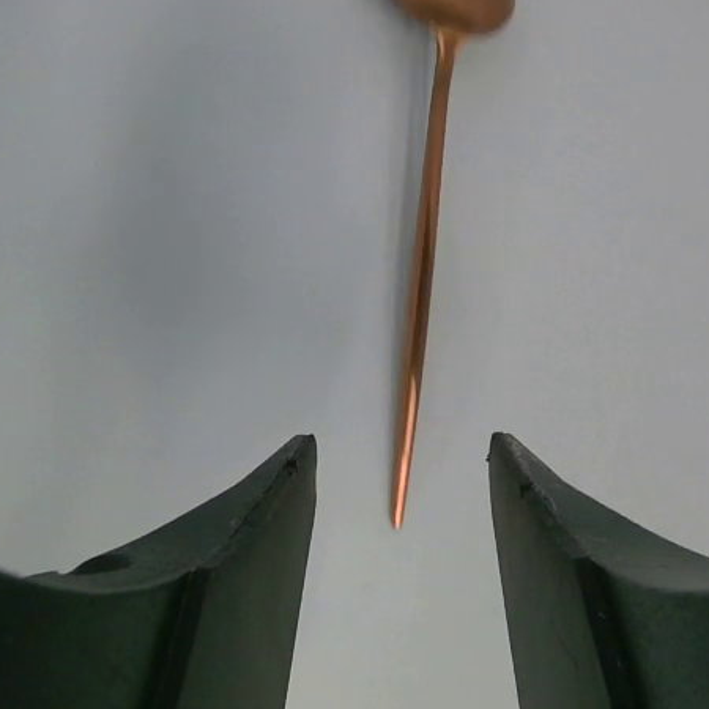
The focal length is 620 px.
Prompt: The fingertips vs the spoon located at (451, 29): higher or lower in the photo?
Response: Lower.

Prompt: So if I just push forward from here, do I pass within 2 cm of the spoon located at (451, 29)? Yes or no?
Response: No.

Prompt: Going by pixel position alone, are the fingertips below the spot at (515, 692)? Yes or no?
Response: No.

